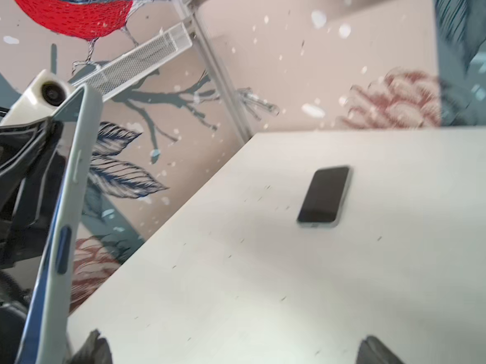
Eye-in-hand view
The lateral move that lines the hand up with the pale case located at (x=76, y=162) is 3.2 inches left.
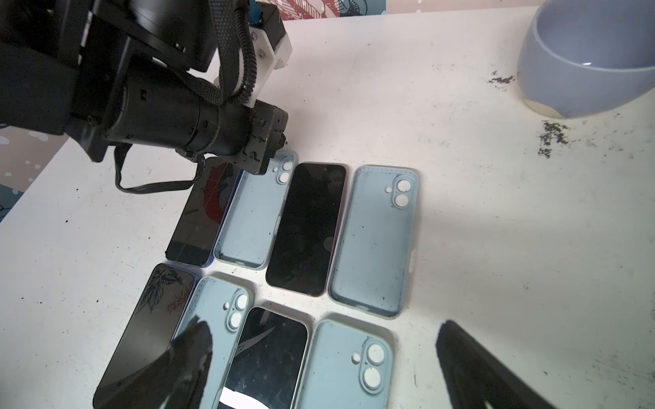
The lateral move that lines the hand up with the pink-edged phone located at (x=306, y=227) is 0.8 inches left.
